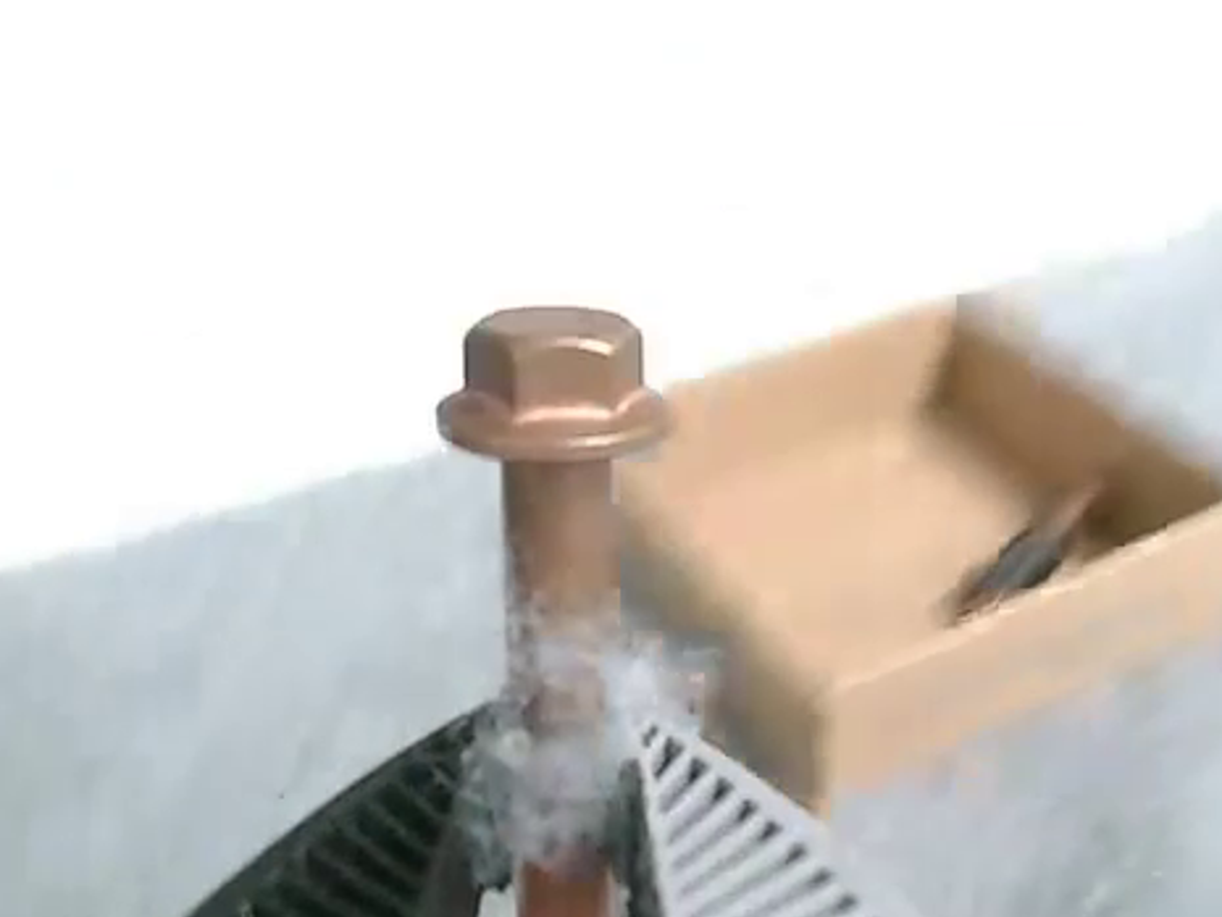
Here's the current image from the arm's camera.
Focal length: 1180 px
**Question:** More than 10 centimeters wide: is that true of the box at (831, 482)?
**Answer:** yep

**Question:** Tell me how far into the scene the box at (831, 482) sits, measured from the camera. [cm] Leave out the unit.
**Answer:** 46.0

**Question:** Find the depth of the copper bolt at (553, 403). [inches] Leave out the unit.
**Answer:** 4.4

